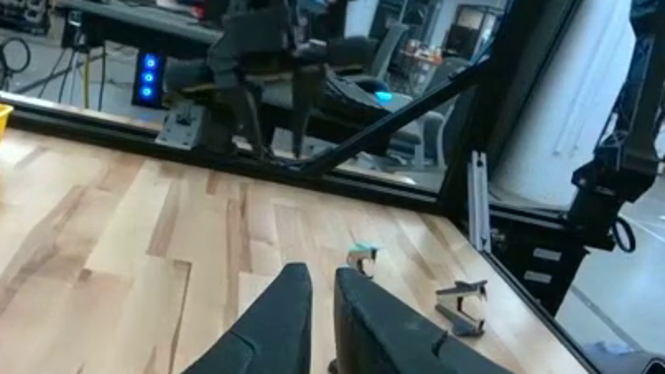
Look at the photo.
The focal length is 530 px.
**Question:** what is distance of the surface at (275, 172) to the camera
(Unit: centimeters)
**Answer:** 73.9

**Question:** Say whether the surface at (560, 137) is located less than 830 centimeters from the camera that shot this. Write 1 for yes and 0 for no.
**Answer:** 1

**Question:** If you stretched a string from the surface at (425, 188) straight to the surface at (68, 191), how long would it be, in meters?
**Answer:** 0.499

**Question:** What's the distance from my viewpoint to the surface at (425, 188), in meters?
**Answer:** 0.810

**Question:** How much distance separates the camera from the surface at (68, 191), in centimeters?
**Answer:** 52.0

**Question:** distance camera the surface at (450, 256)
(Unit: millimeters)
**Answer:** 642

